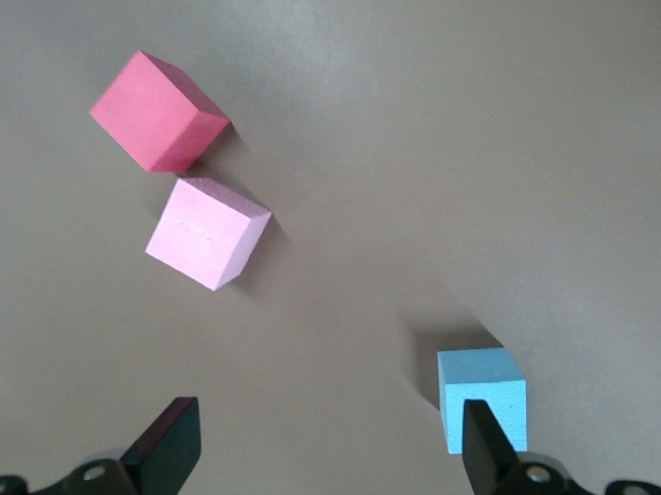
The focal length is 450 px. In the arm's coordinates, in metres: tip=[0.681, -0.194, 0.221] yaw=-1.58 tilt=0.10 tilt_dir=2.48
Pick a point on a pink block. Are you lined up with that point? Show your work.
Pink block: at (154, 111)
Where the gripper would land: (362, 284)
Error right in the picture ≈ -0.141 m
Error up in the picture ≈ 0.141 m
Picture right, in the arm's axes = (cos(yaw), sin(yaw)) = (cos(-1.58), sin(-1.58)) = (-0.009, -1.000)
Picture up, in the arm's axes = (-sin(yaw), cos(yaw)) = (1.000, -0.009)
Move = error right × picture right + error up × picture up = -0.141 × (-0.009, -1.000) + 0.141 × (1.000, -0.009) = (0.142, 0.140) m
Target = tip + move = (0.681, -0.194) + (0.142, 0.140) = (0.823, -0.054) m
Distance to move = √(0.142² + 0.140²) = 0.199 m
Lined up (within 0.02 m)? 0.199 ≥ 0.02, so no
